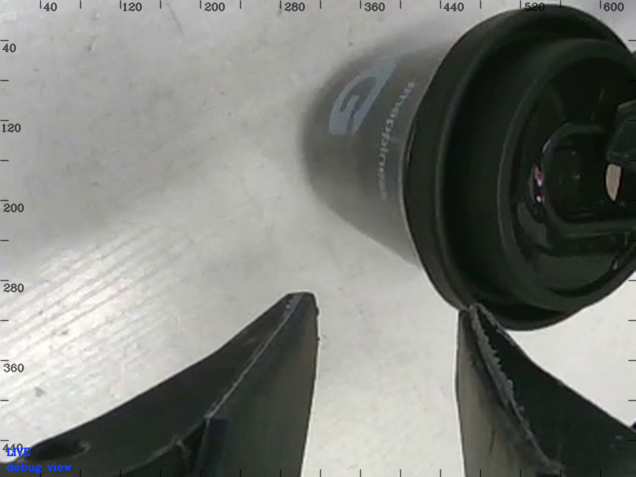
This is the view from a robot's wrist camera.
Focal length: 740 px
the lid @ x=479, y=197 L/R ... Right
